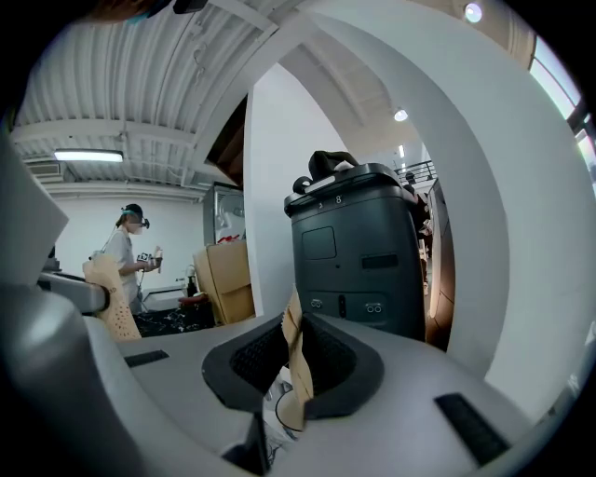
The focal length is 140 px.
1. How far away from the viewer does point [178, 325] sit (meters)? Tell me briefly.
The estimated depth of point [178, 325] from the camera is 0.54 meters.
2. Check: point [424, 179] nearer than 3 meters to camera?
no
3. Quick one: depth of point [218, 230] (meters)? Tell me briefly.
The distance from the camera to point [218, 230] is 1.35 meters.
